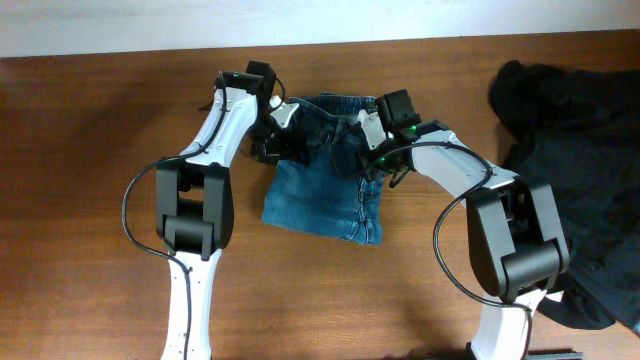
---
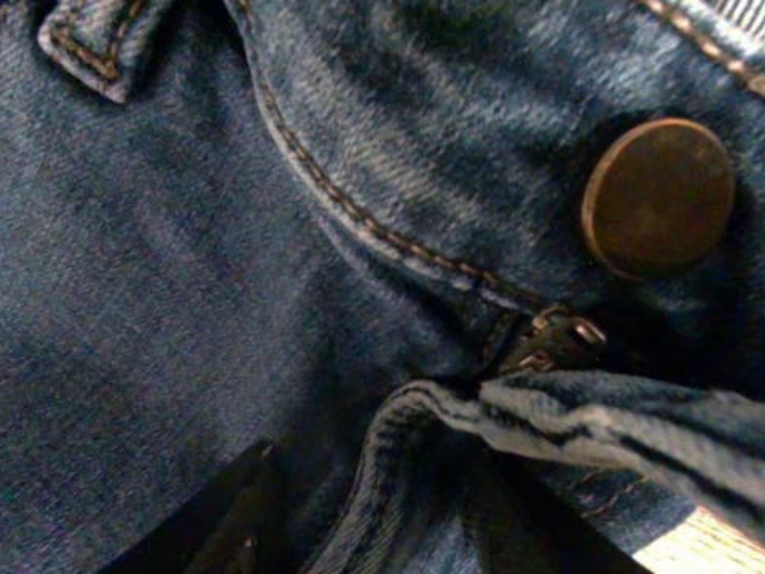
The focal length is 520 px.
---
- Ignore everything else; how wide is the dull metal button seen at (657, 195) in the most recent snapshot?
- roughly 2.4 centimeters
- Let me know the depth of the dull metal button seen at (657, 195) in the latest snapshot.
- roughly 8.1 centimeters
